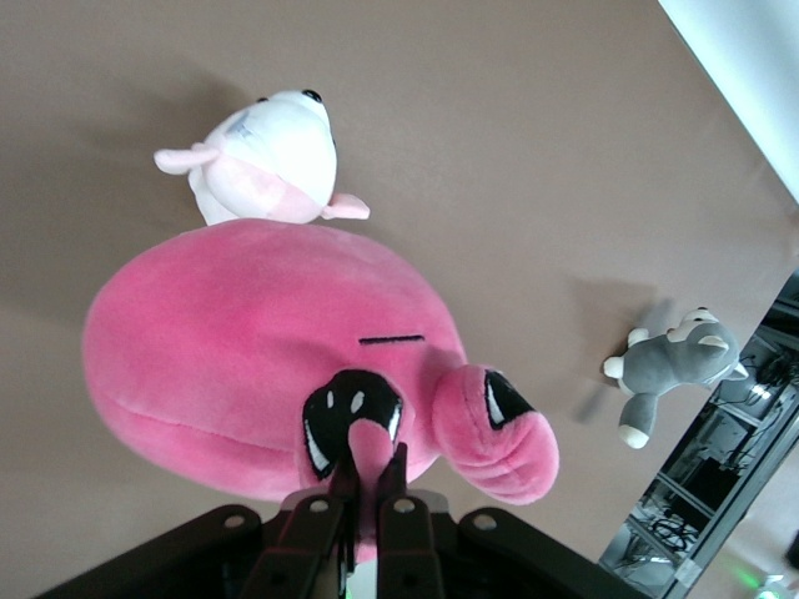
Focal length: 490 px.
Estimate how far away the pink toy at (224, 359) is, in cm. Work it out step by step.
Physical span ≈ 15.6 cm
Endpoints: (82, 357), (467, 363)
Apparent span = √((467 - 82)² + (363 - 357)²) = 385 px
Distance from the camera = focal length × physical span / apparent span = 490 × 15.6 / 385 = 19.9 cm
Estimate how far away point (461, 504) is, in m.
0.813
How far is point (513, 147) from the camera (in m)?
0.630
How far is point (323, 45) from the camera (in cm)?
48.4
